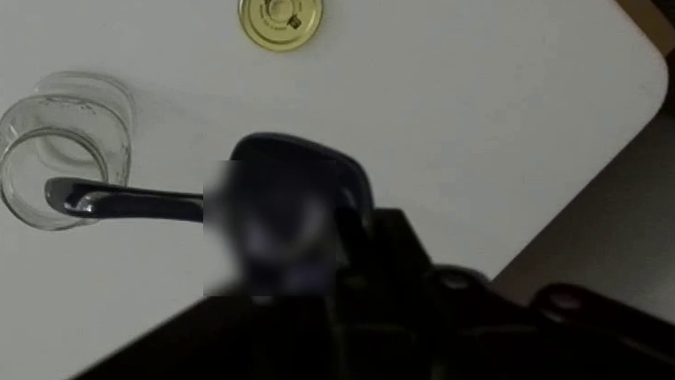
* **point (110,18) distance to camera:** 19.7in
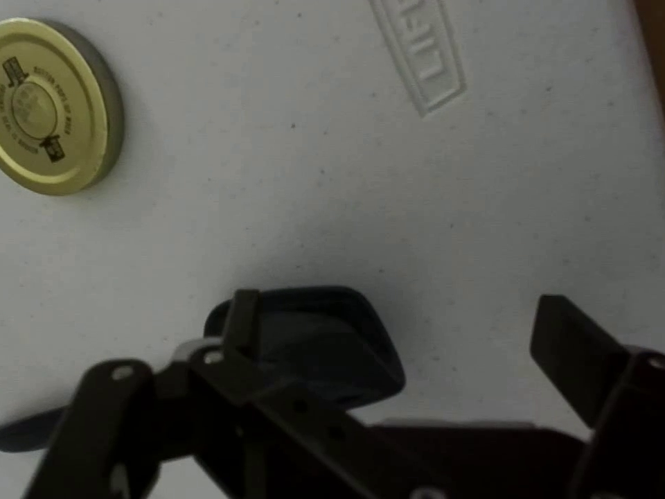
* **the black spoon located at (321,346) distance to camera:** 7.2in
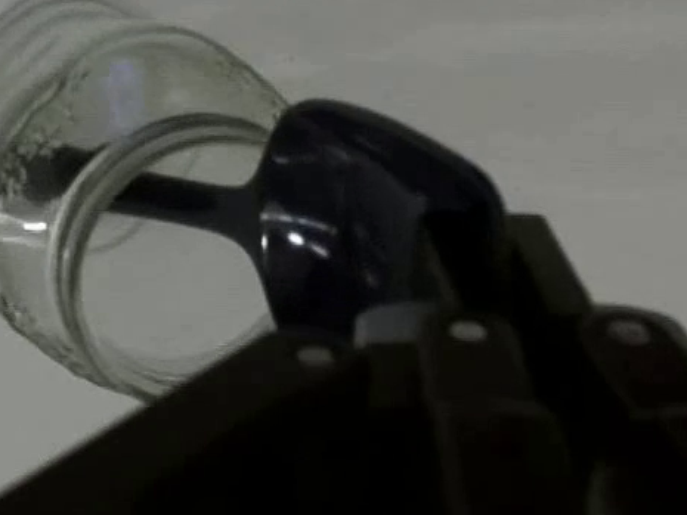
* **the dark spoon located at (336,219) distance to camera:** 7.3in
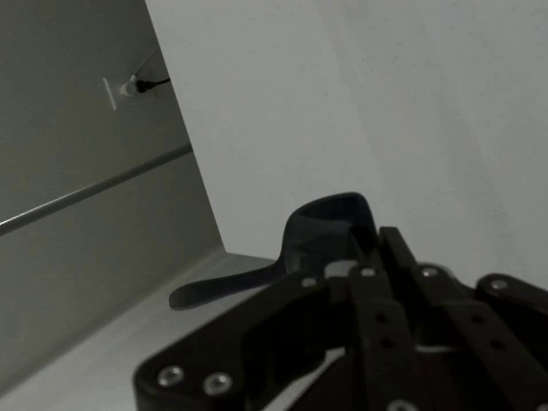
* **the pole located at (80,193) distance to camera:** 28.2in
